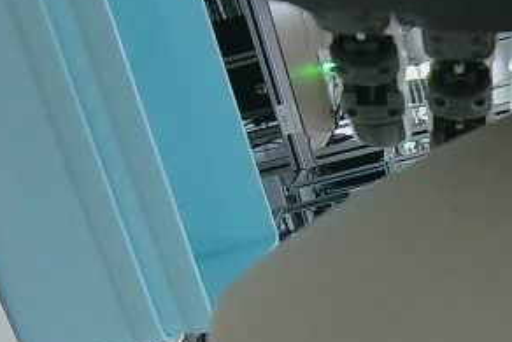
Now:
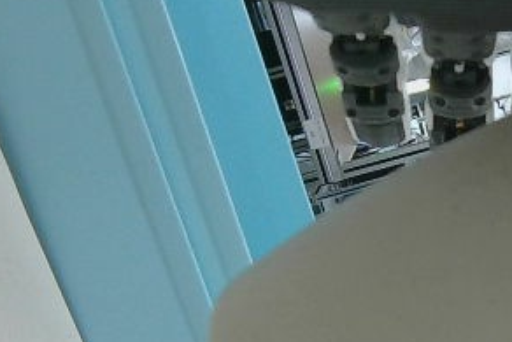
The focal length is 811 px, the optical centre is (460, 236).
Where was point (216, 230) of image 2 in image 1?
[148, 200]
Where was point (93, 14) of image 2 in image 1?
out of view
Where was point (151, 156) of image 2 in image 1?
[79, 120]
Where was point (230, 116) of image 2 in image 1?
[179, 88]
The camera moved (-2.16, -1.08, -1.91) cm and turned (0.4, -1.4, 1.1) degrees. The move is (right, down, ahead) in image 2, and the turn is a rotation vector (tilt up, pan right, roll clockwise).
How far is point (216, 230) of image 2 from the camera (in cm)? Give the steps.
Match in image 1: (148, 200)
Lens distortion: small
Without the rotation = (148, 200) rotated by (-0.4, 1.4, -1.1) degrees = (170, 212)
Disparity in x = 170 - 216 = -46 px
Pixels from centre = 170 - 460 = -290 px
Depth = (focal length * move right - pixels from centre * move ahead) / disparity = (811 * (-2.16) - (-290) * (-1.91)) / (-46) = (-1751.76 - 553.9) / (-46) = -2305.66 / (-46) = 50.1 cm
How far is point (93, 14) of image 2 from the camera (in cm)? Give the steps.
Match in image 1: out of view, so can't triangulate
Estimated depth ≈ 46.4 cm
